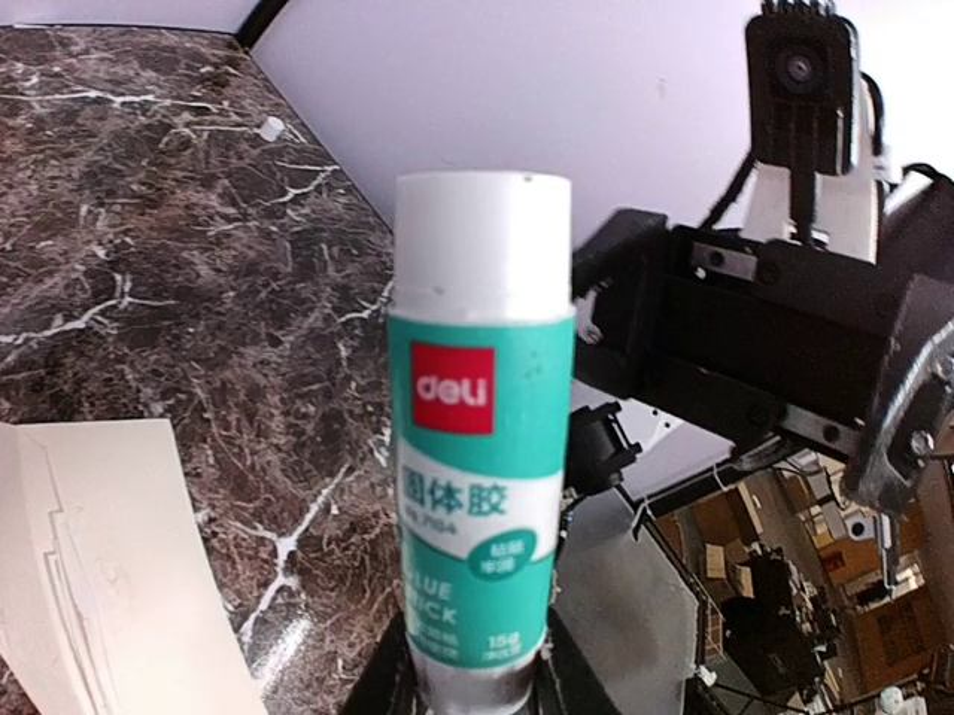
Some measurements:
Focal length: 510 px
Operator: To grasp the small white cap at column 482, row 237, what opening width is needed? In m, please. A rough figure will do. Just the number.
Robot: 0.02
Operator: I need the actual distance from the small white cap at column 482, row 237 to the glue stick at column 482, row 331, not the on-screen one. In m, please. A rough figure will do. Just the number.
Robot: 0.01
